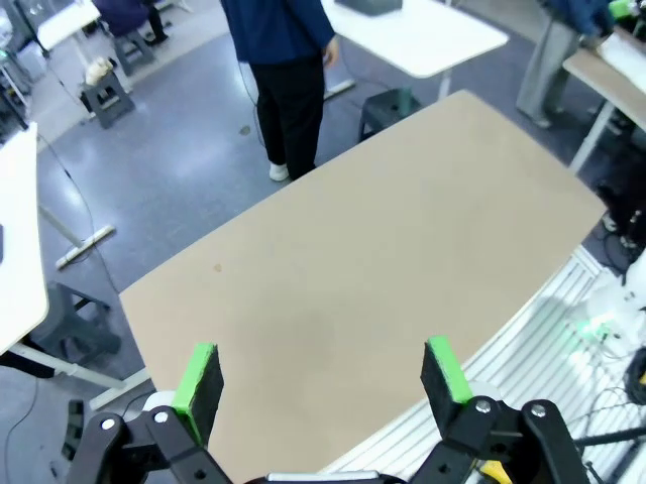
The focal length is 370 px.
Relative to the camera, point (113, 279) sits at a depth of 1.90 meters.
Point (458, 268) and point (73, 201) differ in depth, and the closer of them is point (458, 268).
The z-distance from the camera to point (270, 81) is 1.34 meters.
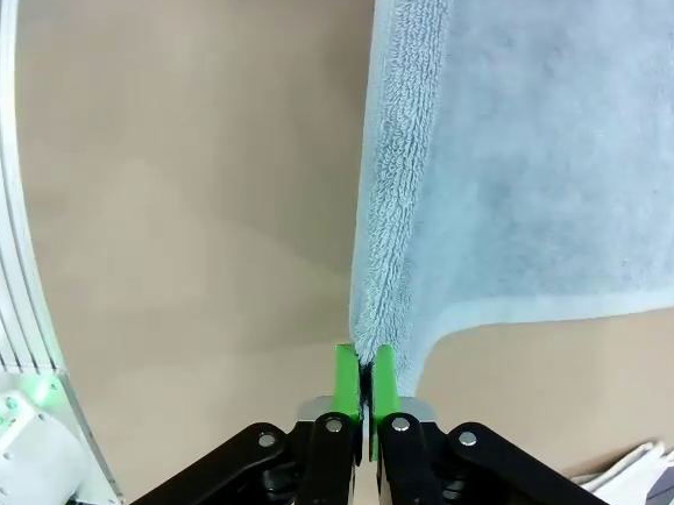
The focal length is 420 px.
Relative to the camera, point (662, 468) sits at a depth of 0.35 meters.
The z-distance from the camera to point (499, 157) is 0.22 meters.
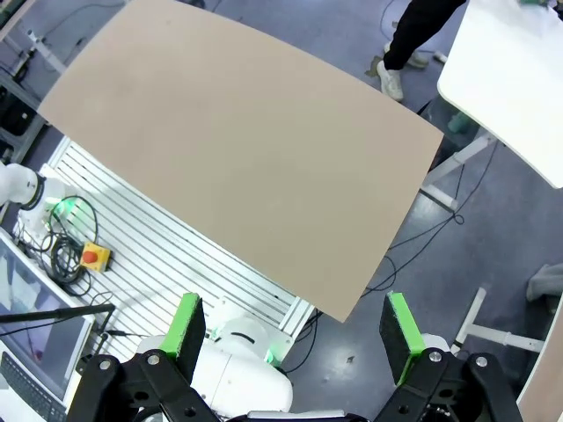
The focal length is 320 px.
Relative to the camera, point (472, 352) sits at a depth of 1.53 meters.
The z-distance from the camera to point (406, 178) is 0.80 meters.
